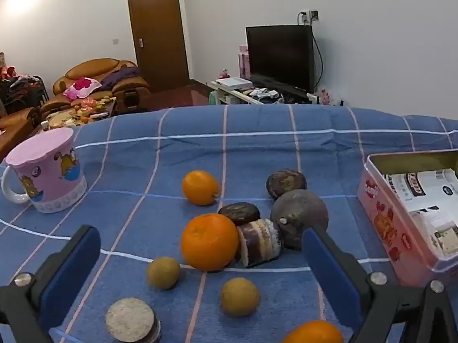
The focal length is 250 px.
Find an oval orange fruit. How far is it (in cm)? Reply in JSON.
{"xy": [210, 236], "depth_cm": 17.3}
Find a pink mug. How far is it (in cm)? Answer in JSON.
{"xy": [48, 170], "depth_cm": 24.6}
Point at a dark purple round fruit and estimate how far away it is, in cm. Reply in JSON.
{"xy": [283, 181], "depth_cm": 24.1}
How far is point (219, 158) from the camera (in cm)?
30.3
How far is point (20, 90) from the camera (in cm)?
291.1
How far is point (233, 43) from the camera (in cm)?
253.9
